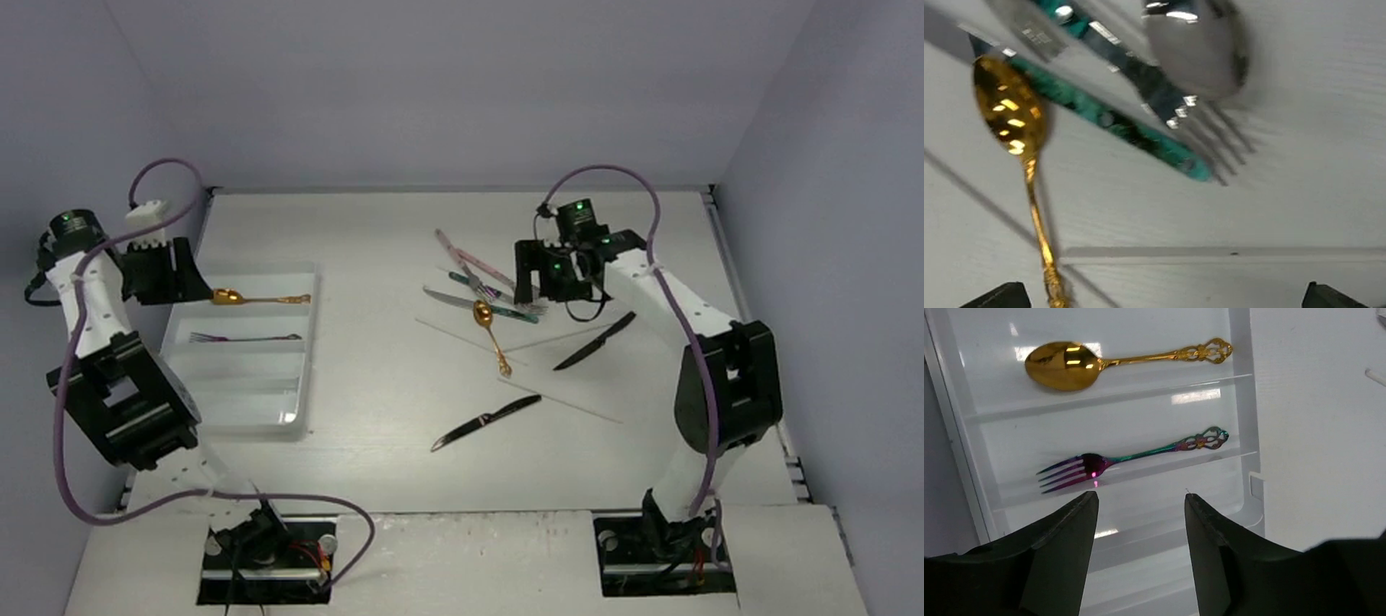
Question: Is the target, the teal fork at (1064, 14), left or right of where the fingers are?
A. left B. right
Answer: A. left

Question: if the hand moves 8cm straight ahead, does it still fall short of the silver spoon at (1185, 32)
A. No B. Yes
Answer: B. Yes

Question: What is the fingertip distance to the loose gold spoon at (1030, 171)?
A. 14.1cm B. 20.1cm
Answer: A. 14.1cm

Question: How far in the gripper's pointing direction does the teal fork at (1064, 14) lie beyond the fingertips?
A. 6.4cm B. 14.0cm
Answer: B. 14.0cm

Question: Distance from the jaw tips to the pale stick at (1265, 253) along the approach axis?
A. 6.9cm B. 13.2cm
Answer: A. 6.9cm

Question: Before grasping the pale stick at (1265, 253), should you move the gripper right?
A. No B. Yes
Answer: B. Yes

